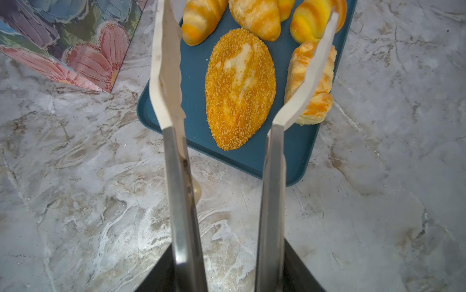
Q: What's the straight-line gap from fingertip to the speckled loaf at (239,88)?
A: About 16cm.
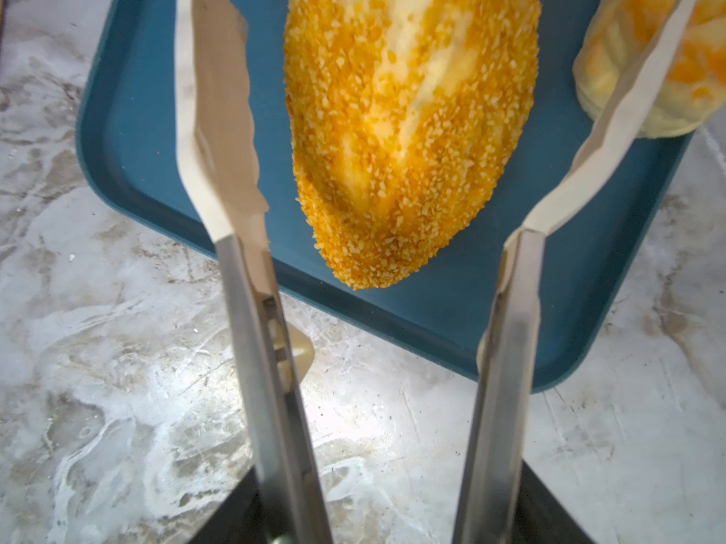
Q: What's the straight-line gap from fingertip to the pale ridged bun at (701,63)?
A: About 16cm.
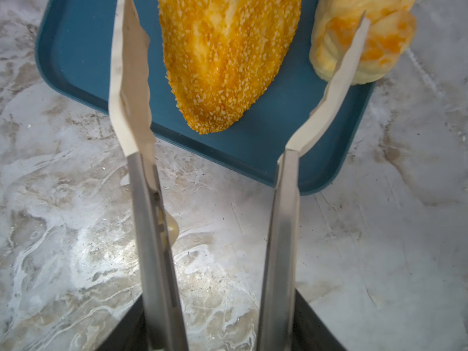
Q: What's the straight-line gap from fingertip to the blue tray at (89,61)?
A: About 20cm.
